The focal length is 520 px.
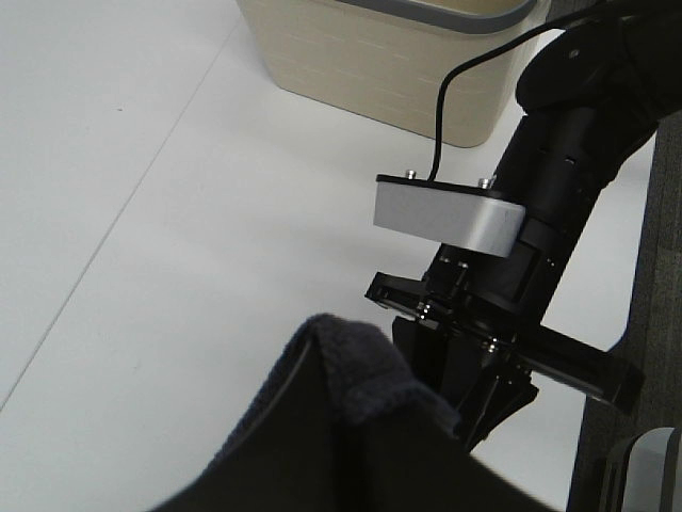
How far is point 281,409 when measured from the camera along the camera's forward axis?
84 mm

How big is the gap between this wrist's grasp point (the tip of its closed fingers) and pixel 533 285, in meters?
0.215

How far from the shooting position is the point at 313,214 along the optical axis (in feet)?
2.068

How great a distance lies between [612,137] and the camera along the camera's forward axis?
31.7 cm

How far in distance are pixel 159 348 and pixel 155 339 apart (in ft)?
0.039

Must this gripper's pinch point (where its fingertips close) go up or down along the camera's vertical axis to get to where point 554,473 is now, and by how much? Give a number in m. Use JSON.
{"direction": "down", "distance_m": 0.179}

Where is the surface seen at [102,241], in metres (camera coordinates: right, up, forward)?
(-0.297, -0.011, 0.667)

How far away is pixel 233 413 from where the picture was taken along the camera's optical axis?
54.3 cm

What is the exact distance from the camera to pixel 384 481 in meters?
0.065

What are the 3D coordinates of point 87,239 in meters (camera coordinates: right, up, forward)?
(-0.317, -0.008, 0.670)

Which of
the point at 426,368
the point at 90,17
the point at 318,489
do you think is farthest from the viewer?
the point at 90,17

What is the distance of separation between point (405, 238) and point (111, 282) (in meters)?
0.356

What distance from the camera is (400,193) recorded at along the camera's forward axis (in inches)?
13.09

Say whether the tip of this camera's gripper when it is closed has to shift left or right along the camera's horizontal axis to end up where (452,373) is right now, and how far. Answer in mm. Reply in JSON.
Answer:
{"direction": "right", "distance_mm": 68}

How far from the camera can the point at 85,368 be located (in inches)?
23.37

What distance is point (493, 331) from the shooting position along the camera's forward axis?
0.300 m

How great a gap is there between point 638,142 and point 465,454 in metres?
0.313

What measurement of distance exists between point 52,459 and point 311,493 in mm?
610

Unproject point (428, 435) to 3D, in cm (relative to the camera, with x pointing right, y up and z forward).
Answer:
(1.3, -2.9, 7.7)

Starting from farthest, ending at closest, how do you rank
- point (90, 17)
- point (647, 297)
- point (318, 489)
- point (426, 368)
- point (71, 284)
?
point (647, 297) → point (90, 17) → point (71, 284) → point (426, 368) → point (318, 489)

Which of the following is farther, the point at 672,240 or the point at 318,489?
the point at 672,240

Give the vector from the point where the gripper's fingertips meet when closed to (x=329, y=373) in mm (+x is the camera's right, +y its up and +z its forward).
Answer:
(-2, 6, -25)

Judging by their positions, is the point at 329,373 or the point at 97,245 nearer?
the point at 329,373

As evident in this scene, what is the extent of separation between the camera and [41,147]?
754 millimetres

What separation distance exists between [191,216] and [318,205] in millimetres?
162

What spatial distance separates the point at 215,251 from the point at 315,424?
57.1 centimetres

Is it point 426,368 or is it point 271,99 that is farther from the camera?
point 271,99
